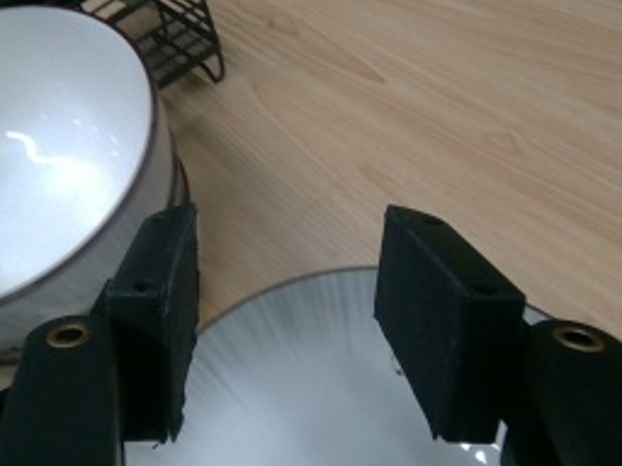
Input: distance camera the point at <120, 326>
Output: 0.070 meters
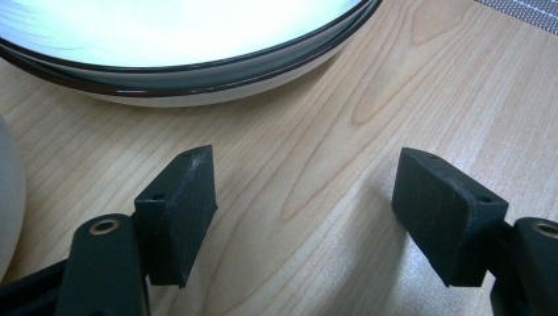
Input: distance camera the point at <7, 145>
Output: 0.075 meters
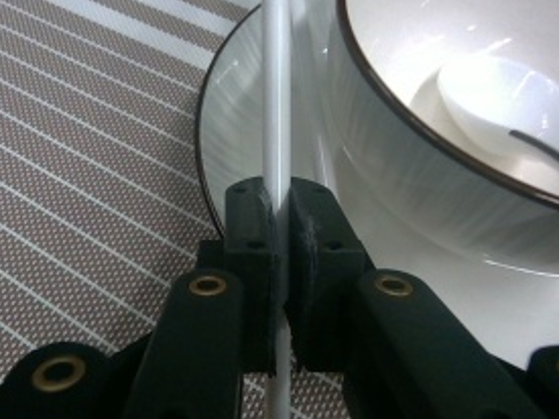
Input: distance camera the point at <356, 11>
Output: 0.116 meters
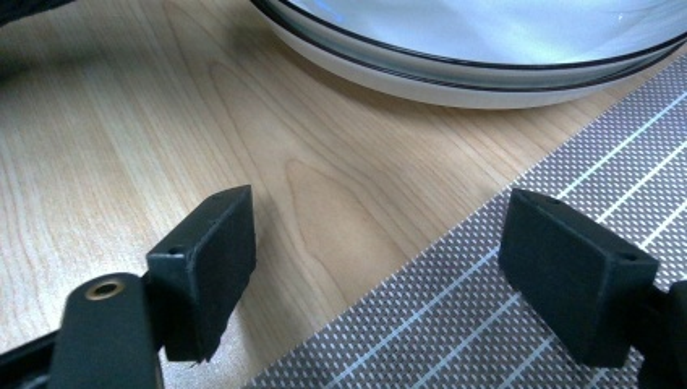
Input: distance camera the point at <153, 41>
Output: 0.149 meters
